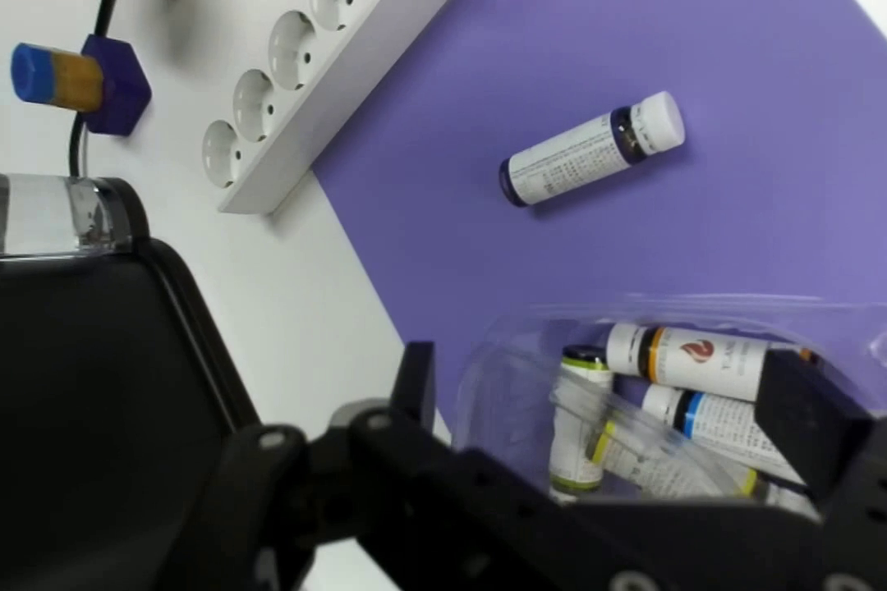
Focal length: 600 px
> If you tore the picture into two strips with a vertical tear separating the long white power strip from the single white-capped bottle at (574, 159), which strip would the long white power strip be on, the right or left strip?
left
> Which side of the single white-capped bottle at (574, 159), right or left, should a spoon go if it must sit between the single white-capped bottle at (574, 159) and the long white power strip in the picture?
left
